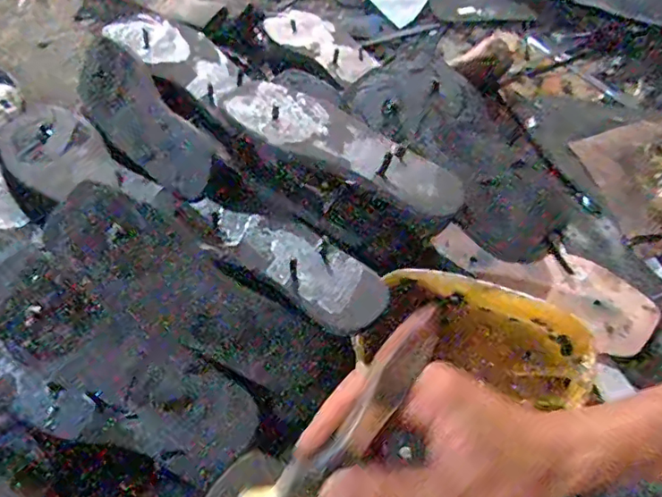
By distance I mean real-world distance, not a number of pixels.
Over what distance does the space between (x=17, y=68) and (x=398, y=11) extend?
542 mm

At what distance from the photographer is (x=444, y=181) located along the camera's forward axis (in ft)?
1.842

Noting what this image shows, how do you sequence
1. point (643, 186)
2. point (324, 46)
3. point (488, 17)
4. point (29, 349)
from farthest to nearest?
point (488, 17), point (324, 46), point (643, 186), point (29, 349)

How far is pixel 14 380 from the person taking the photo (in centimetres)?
47.5

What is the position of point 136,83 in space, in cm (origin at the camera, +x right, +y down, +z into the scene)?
(-21.2, -18.0, 58.5)

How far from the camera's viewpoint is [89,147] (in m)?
0.580

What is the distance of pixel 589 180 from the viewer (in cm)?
59.8

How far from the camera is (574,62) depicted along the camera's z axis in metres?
0.729

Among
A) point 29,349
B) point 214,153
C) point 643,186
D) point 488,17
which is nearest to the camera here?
point 29,349

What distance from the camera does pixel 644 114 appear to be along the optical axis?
26.64 inches

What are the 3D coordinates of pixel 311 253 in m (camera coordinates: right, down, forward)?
(-0.018, 0.005, 0.502)

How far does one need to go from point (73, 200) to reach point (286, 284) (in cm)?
24.2

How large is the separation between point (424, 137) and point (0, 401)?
476 millimetres

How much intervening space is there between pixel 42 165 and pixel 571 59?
26.50 inches

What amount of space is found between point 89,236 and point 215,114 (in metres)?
0.175

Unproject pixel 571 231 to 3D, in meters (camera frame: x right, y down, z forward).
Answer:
(0.255, -0.018, 0.571)

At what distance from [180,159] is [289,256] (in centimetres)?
15.4

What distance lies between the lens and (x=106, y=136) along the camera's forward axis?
581mm

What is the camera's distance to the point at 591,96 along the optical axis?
70.8 centimetres

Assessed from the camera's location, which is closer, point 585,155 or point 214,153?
point 214,153

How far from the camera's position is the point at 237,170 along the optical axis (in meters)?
0.539

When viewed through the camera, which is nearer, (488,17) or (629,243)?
(629,243)

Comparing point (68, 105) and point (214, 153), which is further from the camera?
point (68, 105)
